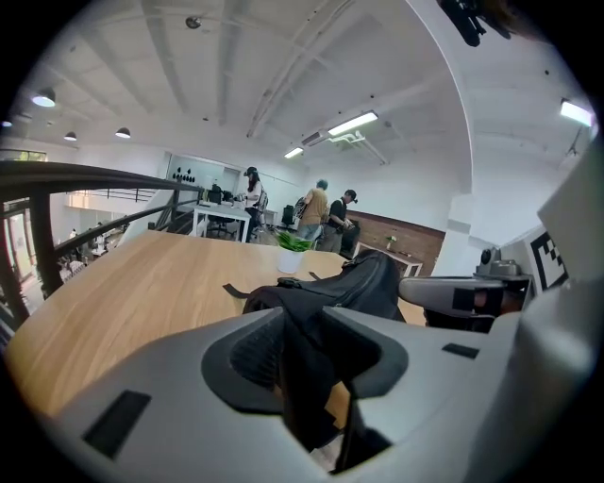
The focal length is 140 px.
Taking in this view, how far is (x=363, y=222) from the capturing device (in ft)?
11.328

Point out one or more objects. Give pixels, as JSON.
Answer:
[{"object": "bag", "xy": [363, 284]}]

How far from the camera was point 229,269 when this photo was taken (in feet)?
1.447

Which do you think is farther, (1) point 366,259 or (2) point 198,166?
(2) point 198,166

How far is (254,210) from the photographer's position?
2650mm

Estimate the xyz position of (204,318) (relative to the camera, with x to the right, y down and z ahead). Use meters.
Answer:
(-0.191, 0.153, 0.225)

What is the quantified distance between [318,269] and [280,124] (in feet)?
15.448

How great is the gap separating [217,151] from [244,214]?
14.512ft

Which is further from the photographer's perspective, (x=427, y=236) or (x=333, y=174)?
(x=333, y=174)

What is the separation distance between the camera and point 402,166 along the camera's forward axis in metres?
2.603

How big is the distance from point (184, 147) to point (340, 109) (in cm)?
537.5

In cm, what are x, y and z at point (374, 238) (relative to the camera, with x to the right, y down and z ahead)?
(170.8, -4.8, 318.1)

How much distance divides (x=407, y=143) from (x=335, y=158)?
7.942 ft

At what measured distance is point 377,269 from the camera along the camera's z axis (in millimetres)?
274

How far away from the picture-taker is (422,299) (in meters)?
0.105

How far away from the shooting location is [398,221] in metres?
2.712

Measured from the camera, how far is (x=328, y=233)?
260.9 centimetres

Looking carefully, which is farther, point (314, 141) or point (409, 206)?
point (314, 141)
